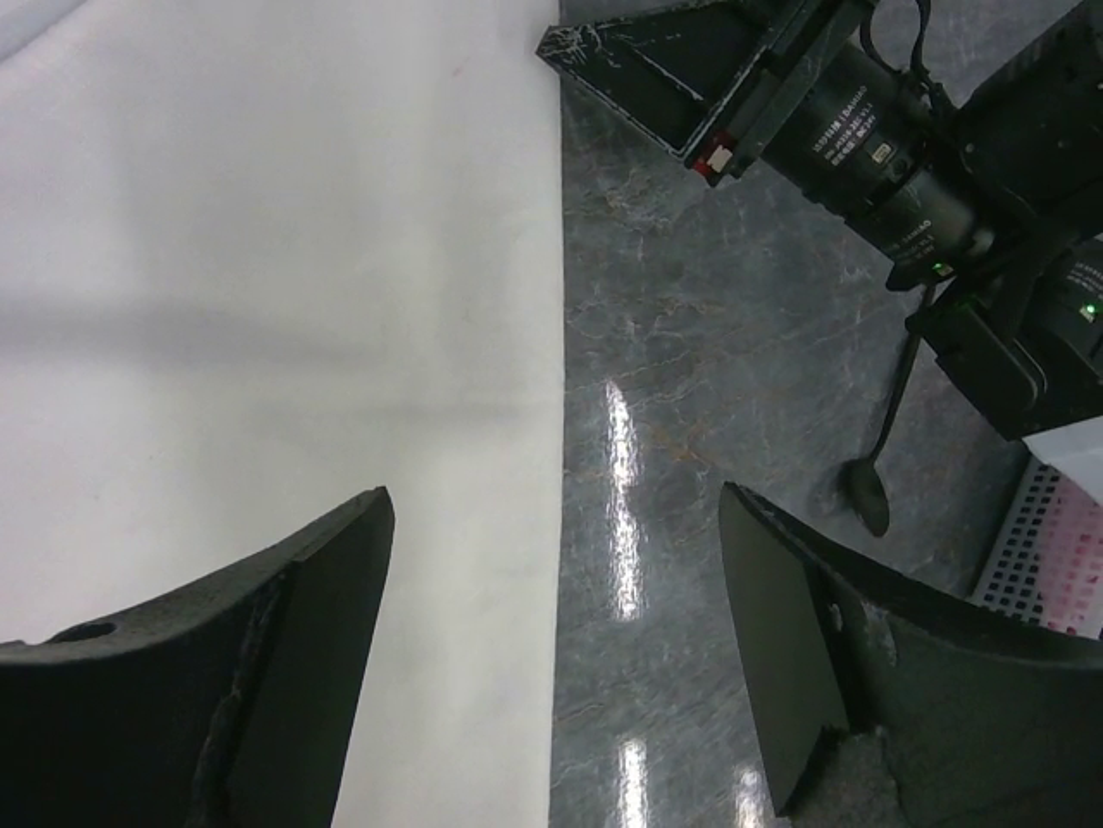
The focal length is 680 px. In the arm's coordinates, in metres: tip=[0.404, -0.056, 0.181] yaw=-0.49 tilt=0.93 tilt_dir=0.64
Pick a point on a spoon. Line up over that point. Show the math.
Spoon: pixel (864, 487)
Spot straight below the gripper: (365, 438)
Offset right in the picture ≈ 0.340 m
Offset up in the picture ≈ -0.050 m
Picture right, in the arm's axes = (cos(yaw), sin(yaw)) = (cos(-0.49), sin(-0.49)) = (0.882, -0.471)
Picture up, in the arm's axes = (-sin(yaw), cos(yaw)) = (0.471, 0.882)
Move = offset right × picture right + offset up × picture up = 0.340 × (0.882, -0.471) + (-0.050) × (0.471, 0.882) = (0.276, -0.204) m
Target = tip + move = (0.404, -0.056) + (0.276, -0.204) = (0.680, -0.260) m
Distance to move = √(0.276² + (-0.204)²) = 0.343 m
Lined up already (within 0.02 m)? 0.343 ≥ 0.02, so no
